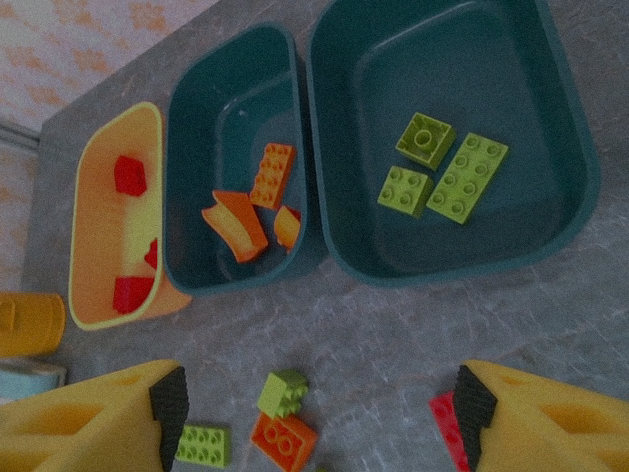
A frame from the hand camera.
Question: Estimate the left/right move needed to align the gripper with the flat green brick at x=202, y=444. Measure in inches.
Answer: Left: 4.4 inches.

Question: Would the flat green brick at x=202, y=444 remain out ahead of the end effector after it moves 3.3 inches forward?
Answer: Yes.

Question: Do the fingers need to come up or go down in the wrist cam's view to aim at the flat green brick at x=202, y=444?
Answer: Down.

